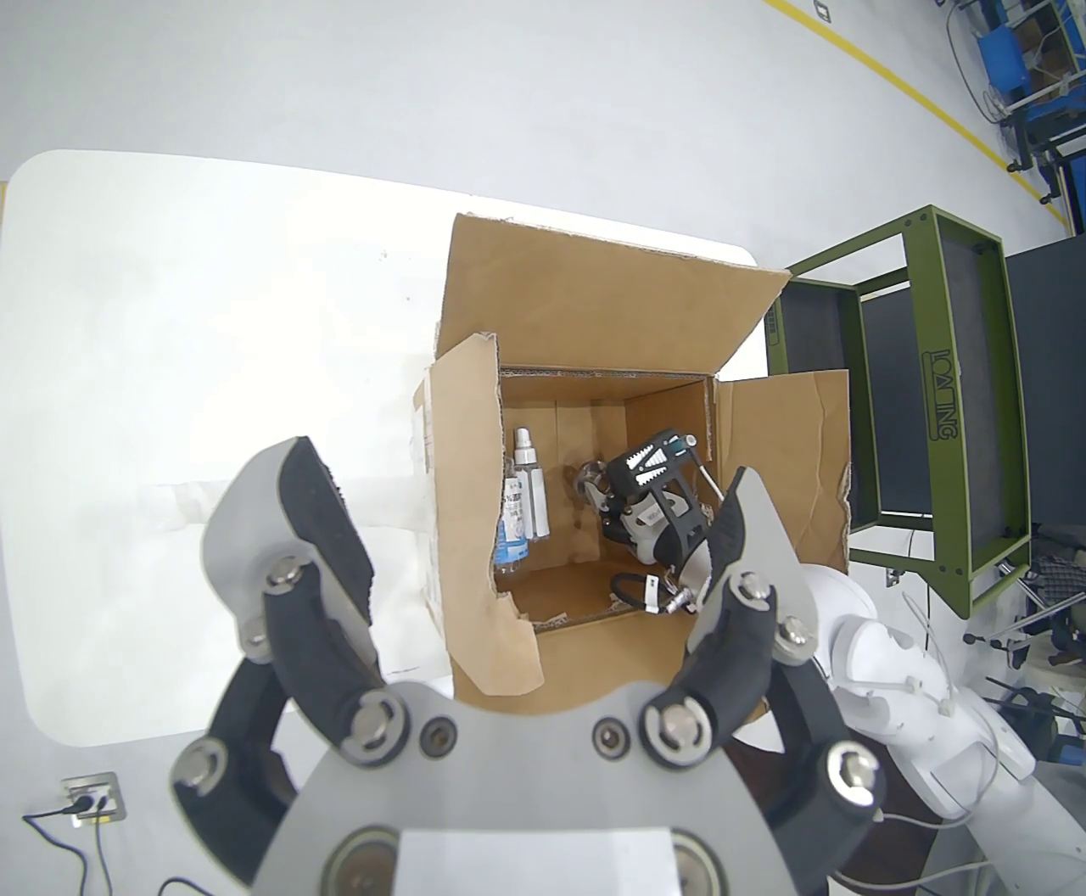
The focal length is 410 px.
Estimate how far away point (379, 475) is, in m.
0.46
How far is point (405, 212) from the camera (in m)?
0.48
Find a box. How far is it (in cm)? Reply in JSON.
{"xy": [590, 344], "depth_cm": 35.2}
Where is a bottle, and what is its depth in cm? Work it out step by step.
Position in the image: (537, 523)
Edges: (520, 428), (541, 540)
Size in pixels = √((541 - 520)² + (540 - 428)²) = 114 px
Real size ≈ 13.8 cm
Depth = focal length · real size / size in pixels = 410 · 13.8 / 114 = 49.6 cm
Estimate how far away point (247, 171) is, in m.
0.41
